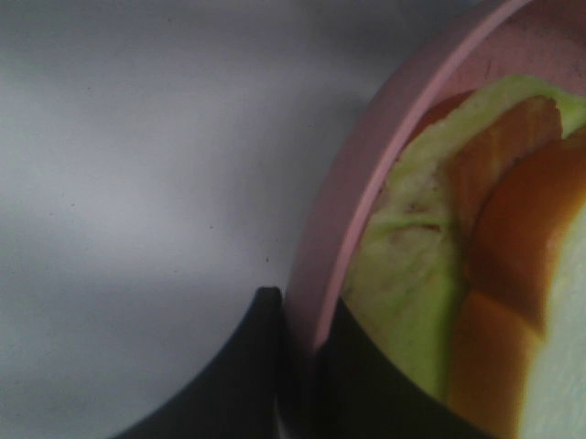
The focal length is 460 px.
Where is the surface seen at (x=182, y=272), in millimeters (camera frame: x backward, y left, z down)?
(-232, 56, 36)

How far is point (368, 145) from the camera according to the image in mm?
101

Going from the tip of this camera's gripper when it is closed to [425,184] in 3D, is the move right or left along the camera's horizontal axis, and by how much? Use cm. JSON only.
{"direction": "right", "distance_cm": 3.6}

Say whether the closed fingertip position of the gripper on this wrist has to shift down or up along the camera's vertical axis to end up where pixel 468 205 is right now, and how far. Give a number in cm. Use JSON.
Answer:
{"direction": "up", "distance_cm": 3.0}

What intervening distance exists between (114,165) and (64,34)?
5.6 cm

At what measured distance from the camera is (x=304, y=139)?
25.3 centimetres

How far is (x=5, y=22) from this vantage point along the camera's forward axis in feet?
0.58

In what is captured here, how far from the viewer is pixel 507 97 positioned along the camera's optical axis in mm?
131

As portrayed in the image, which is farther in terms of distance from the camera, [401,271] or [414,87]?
[401,271]

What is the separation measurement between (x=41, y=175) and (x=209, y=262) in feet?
0.29

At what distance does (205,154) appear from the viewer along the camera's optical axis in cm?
22.6

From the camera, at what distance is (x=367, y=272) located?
0.413ft

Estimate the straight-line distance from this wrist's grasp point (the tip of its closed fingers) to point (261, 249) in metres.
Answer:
0.13

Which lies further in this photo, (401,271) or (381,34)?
(381,34)

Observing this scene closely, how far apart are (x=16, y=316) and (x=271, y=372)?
0.16 meters

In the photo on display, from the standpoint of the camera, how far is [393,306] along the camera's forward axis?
12.9 cm

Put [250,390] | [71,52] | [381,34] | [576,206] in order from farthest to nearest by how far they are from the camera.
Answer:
[381,34] > [71,52] > [576,206] > [250,390]

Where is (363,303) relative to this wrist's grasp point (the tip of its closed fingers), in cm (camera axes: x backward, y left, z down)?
(-0.6, -1.9, -0.3)

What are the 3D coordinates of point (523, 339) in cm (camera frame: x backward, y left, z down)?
(-12.0, -6.0, 3.6)

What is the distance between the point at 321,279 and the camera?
9.5 centimetres

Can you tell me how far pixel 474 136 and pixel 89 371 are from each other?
0.650 feet

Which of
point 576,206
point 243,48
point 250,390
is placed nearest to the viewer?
point 250,390

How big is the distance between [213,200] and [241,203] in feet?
0.05

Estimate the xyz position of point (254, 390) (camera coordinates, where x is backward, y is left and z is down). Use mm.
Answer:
(-73, 6, 30)

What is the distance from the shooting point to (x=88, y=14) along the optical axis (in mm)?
189

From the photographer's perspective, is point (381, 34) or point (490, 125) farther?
point (381, 34)

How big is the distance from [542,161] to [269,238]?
153mm
